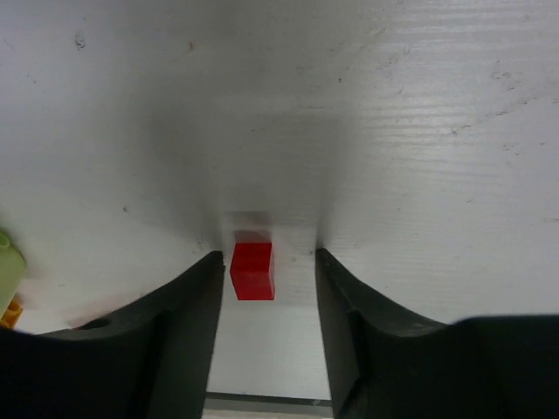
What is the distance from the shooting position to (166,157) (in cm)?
12.2

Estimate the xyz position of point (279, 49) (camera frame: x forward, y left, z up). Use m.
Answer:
(0.096, 0.000, 0.045)

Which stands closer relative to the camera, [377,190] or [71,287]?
[377,190]

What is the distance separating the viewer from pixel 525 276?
5.89 inches

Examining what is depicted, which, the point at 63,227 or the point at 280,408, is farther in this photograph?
the point at 280,408

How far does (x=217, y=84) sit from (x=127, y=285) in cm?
11.8

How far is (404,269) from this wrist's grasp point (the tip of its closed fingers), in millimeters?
60

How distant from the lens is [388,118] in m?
0.107

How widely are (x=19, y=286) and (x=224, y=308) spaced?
0.354 ft

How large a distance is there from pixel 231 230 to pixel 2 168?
90mm

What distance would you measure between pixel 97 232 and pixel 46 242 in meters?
0.028

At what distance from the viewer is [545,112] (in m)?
0.102

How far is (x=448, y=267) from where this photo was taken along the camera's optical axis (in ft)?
0.489

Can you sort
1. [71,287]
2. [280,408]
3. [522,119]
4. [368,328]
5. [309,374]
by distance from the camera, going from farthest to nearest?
[280,408] → [309,374] → [71,287] → [522,119] → [368,328]

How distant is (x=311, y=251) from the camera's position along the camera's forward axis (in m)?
0.148

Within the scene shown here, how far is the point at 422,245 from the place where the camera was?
0.141 meters

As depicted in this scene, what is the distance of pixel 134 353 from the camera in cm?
6.1

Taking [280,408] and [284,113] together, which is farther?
[280,408]

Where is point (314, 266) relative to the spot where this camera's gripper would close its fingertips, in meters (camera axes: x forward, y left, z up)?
(0.001, -0.020, -0.004)

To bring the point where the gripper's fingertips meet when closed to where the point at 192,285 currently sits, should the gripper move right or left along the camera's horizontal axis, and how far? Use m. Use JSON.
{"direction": "left", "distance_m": 0.021}

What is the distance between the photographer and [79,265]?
165 mm

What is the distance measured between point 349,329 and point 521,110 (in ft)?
0.279

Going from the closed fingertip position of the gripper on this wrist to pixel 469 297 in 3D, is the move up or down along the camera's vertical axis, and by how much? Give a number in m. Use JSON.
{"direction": "down", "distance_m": 0.021}

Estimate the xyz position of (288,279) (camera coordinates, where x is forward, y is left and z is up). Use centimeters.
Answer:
(16.1, -0.3, -3.2)

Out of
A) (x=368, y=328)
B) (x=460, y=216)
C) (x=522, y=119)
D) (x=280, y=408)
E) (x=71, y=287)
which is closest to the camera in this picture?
(x=368, y=328)

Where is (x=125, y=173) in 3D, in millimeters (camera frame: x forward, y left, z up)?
(127, 58, 14)

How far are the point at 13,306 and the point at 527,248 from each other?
253 mm
